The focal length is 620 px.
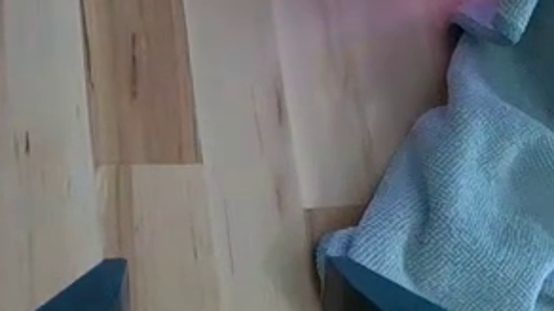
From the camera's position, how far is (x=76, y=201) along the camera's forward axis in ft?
0.651

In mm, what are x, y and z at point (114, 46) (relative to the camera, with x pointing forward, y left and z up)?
(222, 60, 40)

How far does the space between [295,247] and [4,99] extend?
0.406 ft

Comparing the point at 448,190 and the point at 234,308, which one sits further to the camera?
the point at 448,190

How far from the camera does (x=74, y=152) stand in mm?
202

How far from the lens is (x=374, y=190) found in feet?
0.924

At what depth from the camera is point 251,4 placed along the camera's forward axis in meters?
0.267

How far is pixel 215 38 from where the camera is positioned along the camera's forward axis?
25.0 centimetres

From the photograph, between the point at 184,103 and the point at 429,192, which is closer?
the point at 184,103

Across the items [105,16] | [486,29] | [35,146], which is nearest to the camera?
[35,146]

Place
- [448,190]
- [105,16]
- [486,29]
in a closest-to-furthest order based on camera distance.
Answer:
[105,16] → [448,190] → [486,29]

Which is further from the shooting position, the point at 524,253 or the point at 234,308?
the point at 524,253

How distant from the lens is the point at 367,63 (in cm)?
30.0

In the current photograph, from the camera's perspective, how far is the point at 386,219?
10.23 inches

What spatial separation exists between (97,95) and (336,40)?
12.3cm

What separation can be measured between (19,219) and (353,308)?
13.1 cm

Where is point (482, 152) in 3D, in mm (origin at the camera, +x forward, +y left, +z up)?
(283, -86, 1)

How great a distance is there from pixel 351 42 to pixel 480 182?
8.4cm

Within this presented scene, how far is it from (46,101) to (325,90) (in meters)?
0.126

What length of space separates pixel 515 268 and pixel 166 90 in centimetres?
16.7

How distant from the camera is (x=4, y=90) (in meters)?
0.193

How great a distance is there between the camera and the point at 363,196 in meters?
0.277

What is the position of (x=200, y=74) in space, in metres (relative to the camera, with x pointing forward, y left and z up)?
(0.241, 0.031, 0.031)
